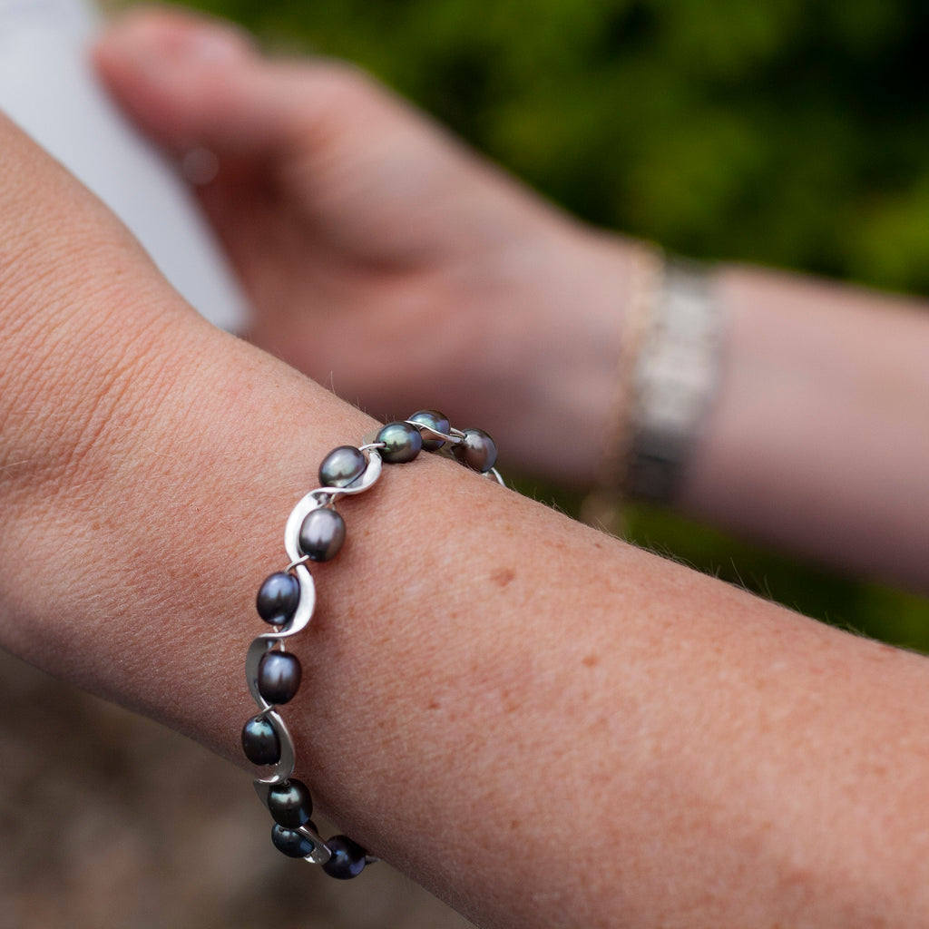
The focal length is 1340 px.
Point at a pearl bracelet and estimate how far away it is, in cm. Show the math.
Location: (298, 611)
Opposite edges: (275, 845), (386, 425)
Span in pixels = √((386 − 275)² + (845 − 425)²) = 434 px
Real span ≈ 6.0 cm
Depth = focal length × real span ÷ span in pixels = 1340 × 6.0 ÷ 434 = 18.5 cm
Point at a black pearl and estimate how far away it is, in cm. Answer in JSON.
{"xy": [278, 598], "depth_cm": 17.9}
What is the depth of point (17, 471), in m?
0.203
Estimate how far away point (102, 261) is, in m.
0.208
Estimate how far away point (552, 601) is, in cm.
18.0
